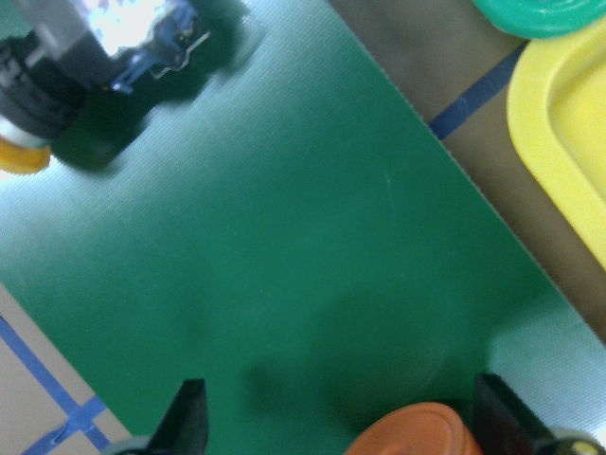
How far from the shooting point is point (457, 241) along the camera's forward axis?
136mm

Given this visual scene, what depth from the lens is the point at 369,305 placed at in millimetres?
144

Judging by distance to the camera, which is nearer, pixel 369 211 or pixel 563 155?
pixel 369 211

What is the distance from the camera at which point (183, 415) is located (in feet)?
0.398

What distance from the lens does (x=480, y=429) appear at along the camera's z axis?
0.456 ft

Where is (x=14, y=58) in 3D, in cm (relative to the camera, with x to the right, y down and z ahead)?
(-7.7, -4.5, 11.6)

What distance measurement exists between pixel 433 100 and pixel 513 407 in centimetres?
12.9

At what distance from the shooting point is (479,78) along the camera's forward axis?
19.0 cm

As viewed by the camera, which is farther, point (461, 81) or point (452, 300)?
point (461, 81)

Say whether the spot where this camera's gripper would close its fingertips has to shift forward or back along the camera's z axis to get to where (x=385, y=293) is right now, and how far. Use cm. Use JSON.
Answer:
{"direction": "back", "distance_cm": 1.8}

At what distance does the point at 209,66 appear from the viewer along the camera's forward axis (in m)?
0.138

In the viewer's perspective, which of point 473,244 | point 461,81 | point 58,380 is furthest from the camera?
point 58,380

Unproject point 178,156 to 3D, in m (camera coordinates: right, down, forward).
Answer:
(-0.042, -0.023, 0.145)

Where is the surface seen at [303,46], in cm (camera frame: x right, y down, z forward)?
(0.0, -5.5, 13.3)

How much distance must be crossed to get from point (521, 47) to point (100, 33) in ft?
0.536

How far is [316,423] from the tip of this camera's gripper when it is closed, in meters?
0.015

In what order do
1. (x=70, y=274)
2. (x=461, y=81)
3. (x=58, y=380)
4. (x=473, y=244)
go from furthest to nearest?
(x=58, y=380), (x=461, y=81), (x=70, y=274), (x=473, y=244)

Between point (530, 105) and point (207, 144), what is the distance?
11.8 centimetres

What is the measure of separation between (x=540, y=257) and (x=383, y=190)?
10.6 cm

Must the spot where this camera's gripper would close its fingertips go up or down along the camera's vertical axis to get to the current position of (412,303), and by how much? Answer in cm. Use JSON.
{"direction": "up", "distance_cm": 3.3}

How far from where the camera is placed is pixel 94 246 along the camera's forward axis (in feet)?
0.504

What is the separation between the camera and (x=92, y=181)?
0.492 feet

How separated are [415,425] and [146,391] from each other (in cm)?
9.4

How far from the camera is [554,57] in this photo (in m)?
0.159

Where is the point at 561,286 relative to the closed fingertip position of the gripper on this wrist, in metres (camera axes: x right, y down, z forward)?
(0.105, -0.031, 0.040)

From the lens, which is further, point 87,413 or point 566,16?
point 87,413

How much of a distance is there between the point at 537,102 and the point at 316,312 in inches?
4.40
